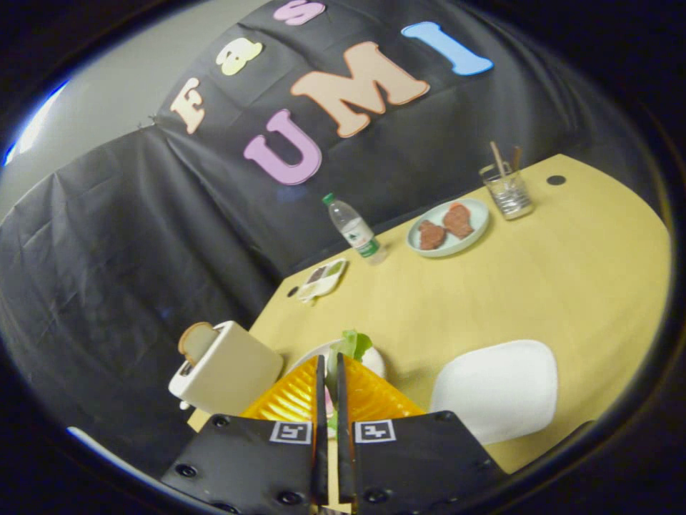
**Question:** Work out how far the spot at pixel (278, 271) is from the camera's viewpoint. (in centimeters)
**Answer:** 118 cm

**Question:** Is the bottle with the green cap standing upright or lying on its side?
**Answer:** The bottle is standing upright.

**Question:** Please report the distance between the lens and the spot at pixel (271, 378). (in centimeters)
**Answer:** 42 cm

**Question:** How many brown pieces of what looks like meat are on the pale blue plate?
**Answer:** There are two brown pieces on the plate.

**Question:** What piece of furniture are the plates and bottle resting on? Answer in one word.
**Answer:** Table

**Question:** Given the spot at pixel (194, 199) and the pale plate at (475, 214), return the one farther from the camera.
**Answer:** the spot at pixel (194, 199)

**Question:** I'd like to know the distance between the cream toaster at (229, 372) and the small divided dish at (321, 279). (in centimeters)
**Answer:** 43 cm

